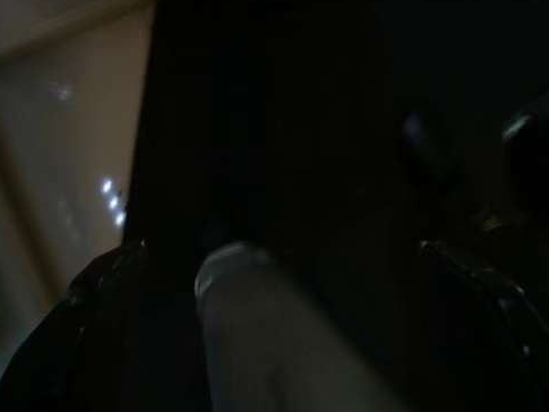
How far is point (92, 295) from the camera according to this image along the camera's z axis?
3.17 inches

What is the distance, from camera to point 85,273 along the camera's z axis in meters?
0.087

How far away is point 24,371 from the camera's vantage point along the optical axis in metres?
0.066

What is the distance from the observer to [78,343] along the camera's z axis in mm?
71

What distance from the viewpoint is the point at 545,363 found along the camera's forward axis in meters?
0.072

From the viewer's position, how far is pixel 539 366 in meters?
0.071
